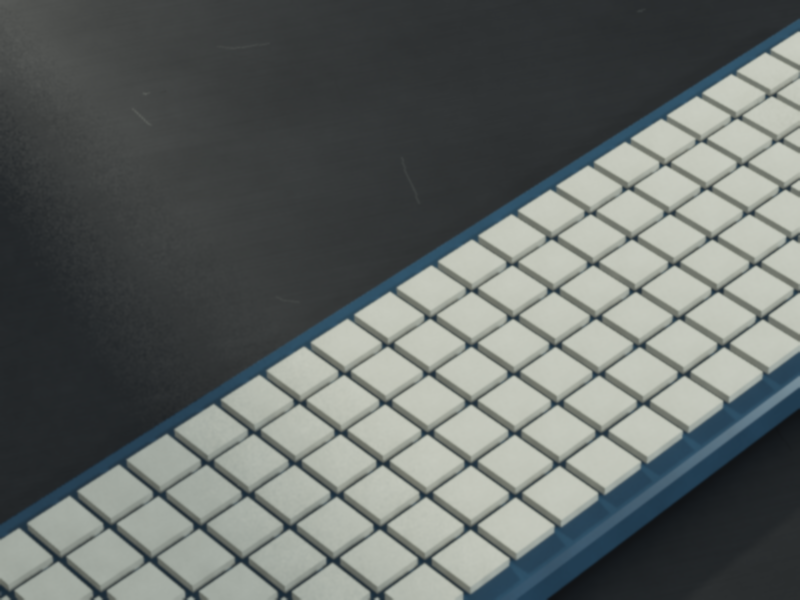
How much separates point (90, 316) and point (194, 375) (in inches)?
1.87

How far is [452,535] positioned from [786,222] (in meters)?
0.183

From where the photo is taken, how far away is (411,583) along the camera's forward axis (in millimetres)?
723

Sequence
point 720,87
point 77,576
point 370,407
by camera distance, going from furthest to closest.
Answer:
1. point 720,87
2. point 370,407
3. point 77,576

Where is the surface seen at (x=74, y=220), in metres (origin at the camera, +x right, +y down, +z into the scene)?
(-0.115, -0.028, 0.878)

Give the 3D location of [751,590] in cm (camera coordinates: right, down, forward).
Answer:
(10.4, 8.6, 74.1)

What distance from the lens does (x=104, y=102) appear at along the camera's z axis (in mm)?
930

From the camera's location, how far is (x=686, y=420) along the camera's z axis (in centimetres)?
77.1

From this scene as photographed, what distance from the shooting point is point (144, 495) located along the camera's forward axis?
2.466 feet

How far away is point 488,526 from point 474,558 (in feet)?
0.044

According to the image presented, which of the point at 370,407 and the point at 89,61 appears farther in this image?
the point at 89,61

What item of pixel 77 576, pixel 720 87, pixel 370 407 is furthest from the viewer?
pixel 720 87

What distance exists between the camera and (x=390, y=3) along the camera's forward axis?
3.201ft

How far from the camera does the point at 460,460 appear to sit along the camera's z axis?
760mm

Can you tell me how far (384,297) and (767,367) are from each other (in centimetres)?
12.7

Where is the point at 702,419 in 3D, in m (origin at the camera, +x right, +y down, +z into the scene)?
(0.094, 0.037, 0.774)

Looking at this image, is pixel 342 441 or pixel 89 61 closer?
pixel 342 441

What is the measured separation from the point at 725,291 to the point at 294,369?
0.475ft

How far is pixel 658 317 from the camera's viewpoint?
0.808m

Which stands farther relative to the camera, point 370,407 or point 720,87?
point 720,87

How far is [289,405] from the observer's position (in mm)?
782

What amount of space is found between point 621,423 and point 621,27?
0.780ft

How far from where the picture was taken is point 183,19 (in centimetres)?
97.0
